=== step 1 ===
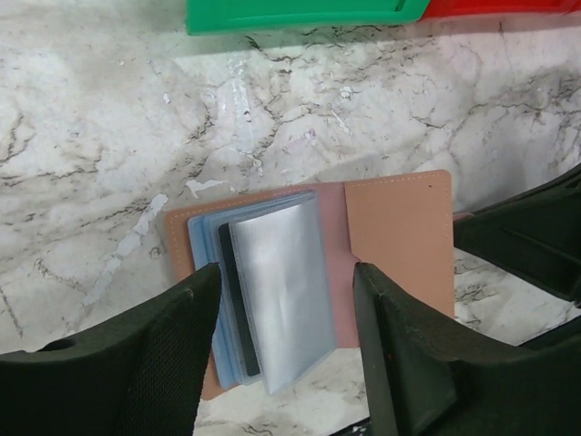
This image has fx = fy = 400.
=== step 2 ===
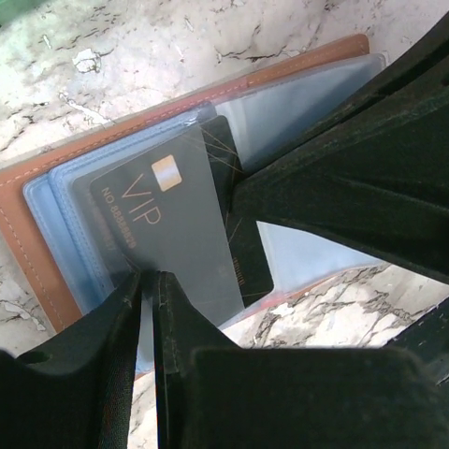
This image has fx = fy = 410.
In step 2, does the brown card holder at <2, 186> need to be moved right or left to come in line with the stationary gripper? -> Right.
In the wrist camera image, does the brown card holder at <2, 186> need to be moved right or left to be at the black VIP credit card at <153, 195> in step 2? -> Right.
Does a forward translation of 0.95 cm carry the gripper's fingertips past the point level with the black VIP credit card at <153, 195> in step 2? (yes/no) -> No.
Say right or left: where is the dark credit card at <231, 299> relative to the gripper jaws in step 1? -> Left.
